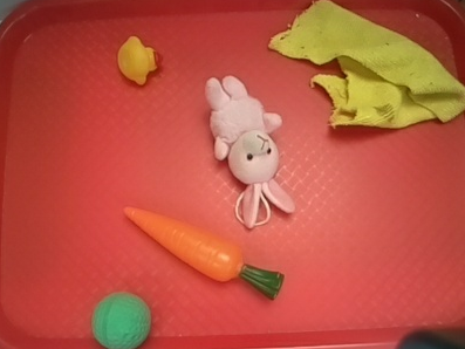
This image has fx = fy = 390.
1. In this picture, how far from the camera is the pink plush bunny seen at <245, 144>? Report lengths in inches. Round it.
10 in.
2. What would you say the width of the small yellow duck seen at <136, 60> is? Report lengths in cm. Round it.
3 cm
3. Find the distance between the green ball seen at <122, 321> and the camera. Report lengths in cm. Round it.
The camera is 26 cm from the green ball seen at <122, 321>.
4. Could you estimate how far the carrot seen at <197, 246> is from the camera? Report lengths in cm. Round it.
27 cm, roughly.
